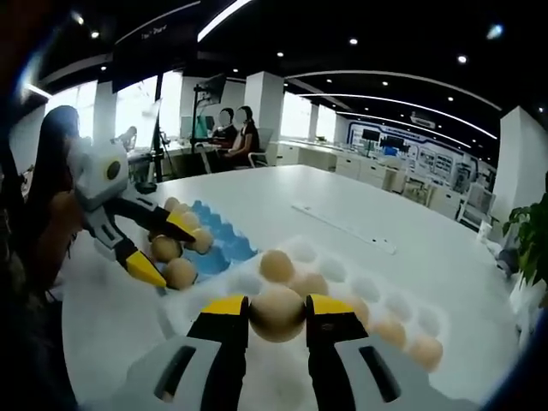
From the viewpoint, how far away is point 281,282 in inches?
7.73

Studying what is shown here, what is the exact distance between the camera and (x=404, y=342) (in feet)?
0.344

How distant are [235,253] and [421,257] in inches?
15.37

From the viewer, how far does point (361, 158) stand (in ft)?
7.738

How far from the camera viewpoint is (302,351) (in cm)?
12.1

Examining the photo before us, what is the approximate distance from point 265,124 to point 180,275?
14.377 ft

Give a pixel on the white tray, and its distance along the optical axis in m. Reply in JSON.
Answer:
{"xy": [342, 274], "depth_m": 0.217}

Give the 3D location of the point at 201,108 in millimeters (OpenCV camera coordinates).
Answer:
(-797, -1097, 1574)

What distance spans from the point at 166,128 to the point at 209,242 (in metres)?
4.424

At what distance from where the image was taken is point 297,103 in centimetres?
532.9

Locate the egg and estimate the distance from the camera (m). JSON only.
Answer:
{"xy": [276, 312], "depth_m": 0.097}

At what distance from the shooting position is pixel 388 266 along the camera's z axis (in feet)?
0.906

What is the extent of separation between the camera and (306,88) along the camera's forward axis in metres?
4.657

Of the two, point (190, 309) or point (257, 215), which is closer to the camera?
point (190, 309)

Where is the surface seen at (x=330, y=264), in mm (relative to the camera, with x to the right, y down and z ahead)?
(74, 73, 235)

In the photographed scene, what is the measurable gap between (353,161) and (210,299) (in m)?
2.686

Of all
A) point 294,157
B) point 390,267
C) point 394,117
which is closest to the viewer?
point 390,267

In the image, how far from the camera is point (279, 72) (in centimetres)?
359.3

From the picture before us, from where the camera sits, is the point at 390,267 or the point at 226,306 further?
the point at 390,267
